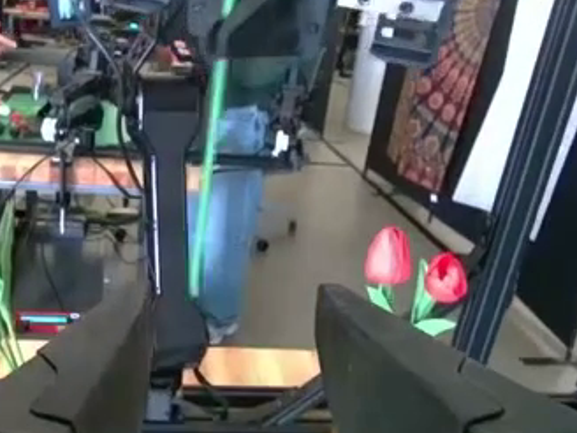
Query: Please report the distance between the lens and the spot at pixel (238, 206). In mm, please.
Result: 2026mm
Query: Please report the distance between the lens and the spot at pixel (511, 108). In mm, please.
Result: 2977mm
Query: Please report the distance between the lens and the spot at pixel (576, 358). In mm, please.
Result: 2784mm
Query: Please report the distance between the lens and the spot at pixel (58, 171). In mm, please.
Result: 1566mm
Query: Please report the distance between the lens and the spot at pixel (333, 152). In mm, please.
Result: 5405mm
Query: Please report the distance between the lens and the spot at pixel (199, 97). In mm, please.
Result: 588mm
